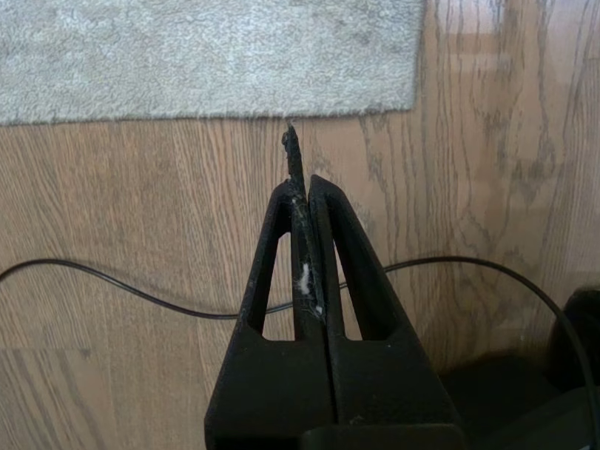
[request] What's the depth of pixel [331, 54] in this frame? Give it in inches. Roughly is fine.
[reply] 16 in
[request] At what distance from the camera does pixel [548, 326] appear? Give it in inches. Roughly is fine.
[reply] 23 in
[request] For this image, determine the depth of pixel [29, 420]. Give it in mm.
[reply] 626 mm
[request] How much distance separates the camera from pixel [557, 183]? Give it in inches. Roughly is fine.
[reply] 20 in
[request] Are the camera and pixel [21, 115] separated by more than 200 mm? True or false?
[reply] True
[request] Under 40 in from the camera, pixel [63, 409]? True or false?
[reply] True
